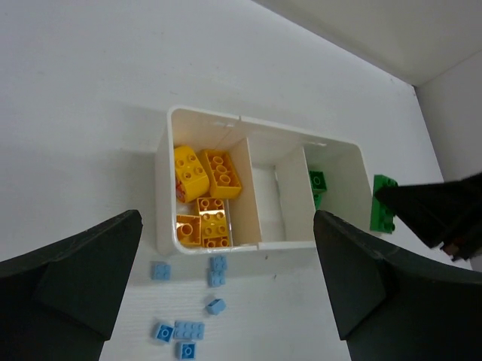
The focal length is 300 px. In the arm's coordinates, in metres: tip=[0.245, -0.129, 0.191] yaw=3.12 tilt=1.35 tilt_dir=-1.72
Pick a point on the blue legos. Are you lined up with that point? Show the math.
Blue legos: at (218, 265)
Spot straight below the gripper: (146, 268)
Gap right in the picture ~ 0.078 m
Gap up in the picture ~ 0.008 m
Picture right, in the arm's axes = (cos(yaw), sin(yaw)) = (cos(3.12), sin(3.12)) = (-1.000, 0.022)
Picture up, in the arm's axes = (-sin(yaw), cos(yaw)) = (-0.022, -1.000)
Move = gap right * picture right + gap up * picture up = 0.078 * (-1.000, 0.022) + 0.008 * (-0.022, -1.000) = (-0.078, -0.006) m
New position = tip + move = (0.245, -0.129) + (-0.078, -0.006) = (0.167, -0.135) m
Distance to move = sqrt((-0.078)**2 + (-0.006)**2) = 0.078 m
Lined up (within 0.02 m)? 0.078 >= 0.02, so no
